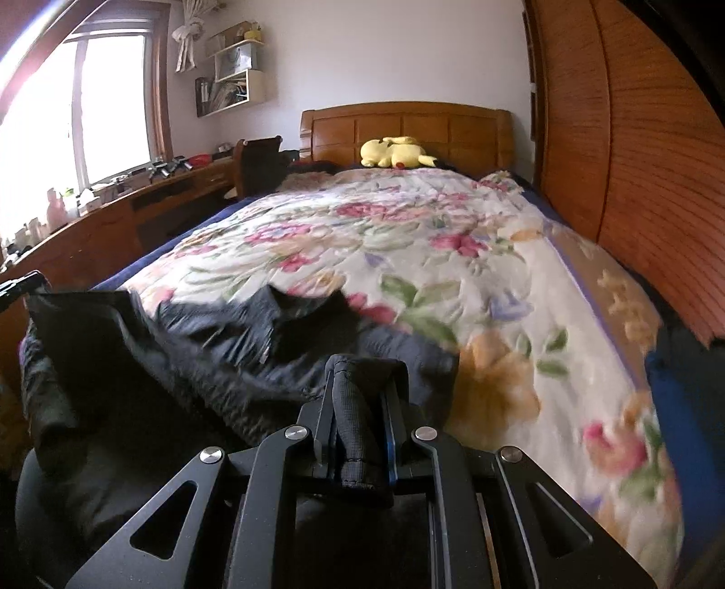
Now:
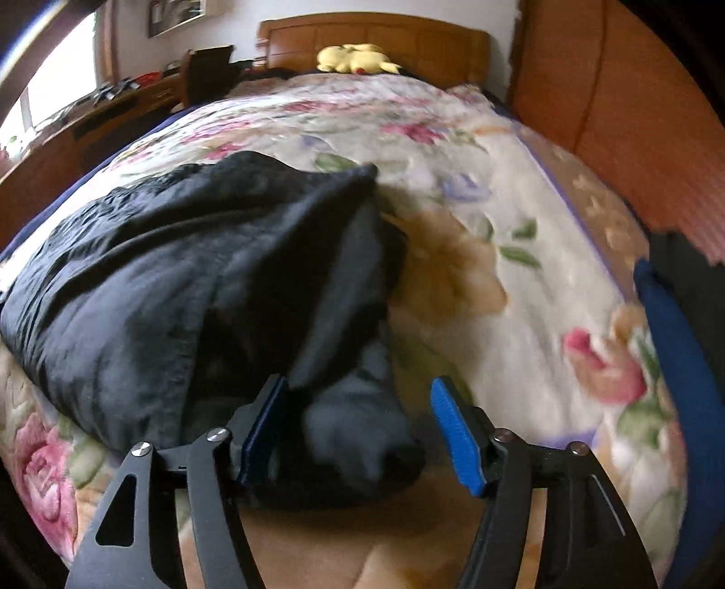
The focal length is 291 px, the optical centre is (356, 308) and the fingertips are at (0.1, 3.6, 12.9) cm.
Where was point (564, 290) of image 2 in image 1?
[586, 389]
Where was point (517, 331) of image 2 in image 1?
[547, 430]
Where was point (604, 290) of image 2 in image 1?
[619, 382]
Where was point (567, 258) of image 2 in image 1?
[589, 359]
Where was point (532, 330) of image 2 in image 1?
[558, 428]
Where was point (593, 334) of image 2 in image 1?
[607, 422]
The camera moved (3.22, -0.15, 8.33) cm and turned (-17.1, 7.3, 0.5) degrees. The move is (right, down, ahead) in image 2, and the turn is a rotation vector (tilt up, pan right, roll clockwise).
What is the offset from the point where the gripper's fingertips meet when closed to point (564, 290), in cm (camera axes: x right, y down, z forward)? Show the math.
Same point in image 1: (586, 389)
Lens distortion: too large to triangulate
Depth by eye ~ 21.3 cm
Right of the camera ~ 18.9 cm
Down from the camera ~ -1.6 cm
Offset = (right, down, depth) - fingertips = (18.9, -1.6, 21.3) - (0.1, 3.6, 12.9) = (18.8, -5.2, 8.4) cm
Is that point where the fingertips would close? no
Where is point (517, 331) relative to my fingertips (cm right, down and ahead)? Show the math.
Same point in image 1: (547, 430)
Lens distortion: too large to triangulate
Depth by eye ~ 19.1 cm
Right of the camera ~ 11.9 cm
Down from the camera ~ 1.7 cm
Offset = (right, down, depth) - fingertips = (11.9, 1.7, 19.1) - (0.1, 3.6, 12.9) = (11.8, -1.9, 6.2) cm
Is that point where the fingertips would close? no
